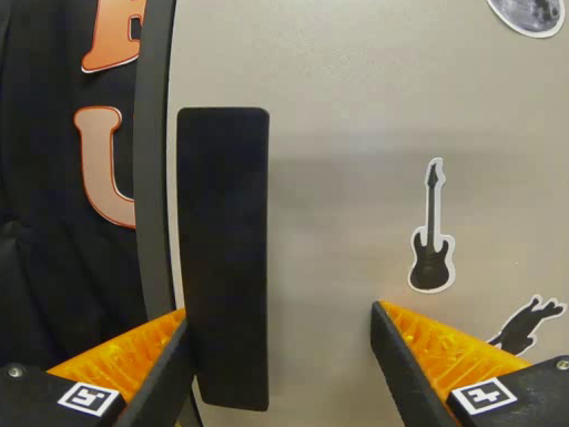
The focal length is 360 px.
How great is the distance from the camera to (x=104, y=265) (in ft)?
2.566

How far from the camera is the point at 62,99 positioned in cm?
71.5

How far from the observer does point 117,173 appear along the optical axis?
0.723m

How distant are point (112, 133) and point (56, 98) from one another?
0.220 metres

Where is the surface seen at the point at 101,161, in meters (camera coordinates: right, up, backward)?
(-0.405, 0.119, -0.725)

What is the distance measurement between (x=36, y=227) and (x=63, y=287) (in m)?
0.191

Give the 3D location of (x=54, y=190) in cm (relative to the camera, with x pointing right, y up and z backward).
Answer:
(-56.0, 4.3, -76.3)

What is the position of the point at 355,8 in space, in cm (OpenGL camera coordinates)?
(3.0, 9.8, -12.8)

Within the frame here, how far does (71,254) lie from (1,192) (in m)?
0.279

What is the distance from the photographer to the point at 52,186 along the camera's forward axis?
0.762 m

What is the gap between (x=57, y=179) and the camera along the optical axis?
75.7cm

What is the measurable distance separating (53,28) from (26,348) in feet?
3.297

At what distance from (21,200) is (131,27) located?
57.7cm

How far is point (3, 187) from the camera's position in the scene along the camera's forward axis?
2.486 ft

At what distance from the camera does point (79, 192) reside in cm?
75.3

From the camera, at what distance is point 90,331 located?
0.835 metres

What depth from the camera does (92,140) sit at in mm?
719

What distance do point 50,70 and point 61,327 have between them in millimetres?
790
